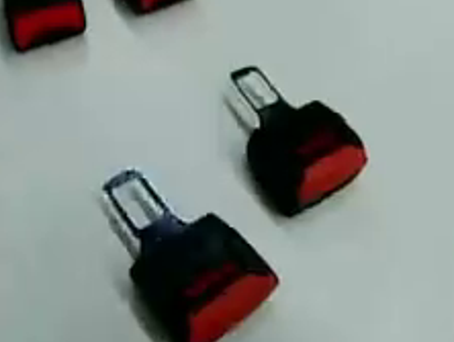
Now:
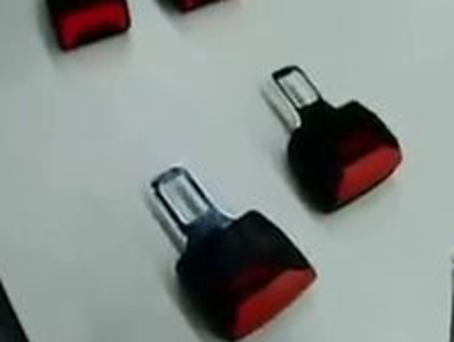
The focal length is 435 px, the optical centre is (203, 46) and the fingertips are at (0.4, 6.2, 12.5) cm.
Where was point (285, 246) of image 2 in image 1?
[245, 251]
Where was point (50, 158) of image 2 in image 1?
[2, 162]
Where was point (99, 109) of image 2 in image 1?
[52, 111]
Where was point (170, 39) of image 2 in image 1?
[127, 41]
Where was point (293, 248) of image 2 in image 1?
[253, 253]
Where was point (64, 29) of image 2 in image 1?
[18, 31]
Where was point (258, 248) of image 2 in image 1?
[217, 253]
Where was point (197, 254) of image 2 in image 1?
[151, 260]
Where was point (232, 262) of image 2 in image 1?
[189, 268]
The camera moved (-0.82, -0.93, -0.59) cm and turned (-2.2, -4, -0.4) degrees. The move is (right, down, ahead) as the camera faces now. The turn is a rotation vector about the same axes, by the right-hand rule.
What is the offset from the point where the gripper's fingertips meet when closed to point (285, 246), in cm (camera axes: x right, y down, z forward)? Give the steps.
Same point in image 1: (245, 251)
Lens distortion: too large to triangulate
Depth by eye ≈ 18.1 cm
Right of the camera ≈ 3.7 cm
Down from the camera ≈ 9.1 cm
From the fingertips = (right, down, depth) - fingertips = (3.7, 9.1, 18.1) - (0.4, 6.2, 12.5) = (3.3, 2.9, 5.6) cm
Between the fingers? no
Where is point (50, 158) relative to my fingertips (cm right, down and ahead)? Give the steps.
Same point in image 1: (2, 162)
Lens distortion: too large to triangulate
Depth by eye ≈ 22.9 cm
Right of the camera ≈ -8.7 cm
Down from the camera ≈ 6.3 cm
From the fingertips = (right, down, depth) - fingertips = (-8.7, 6.3, 22.9) - (0.4, 6.2, 12.5) = (-9.1, 0.1, 10.4) cm
Between the fingers? no
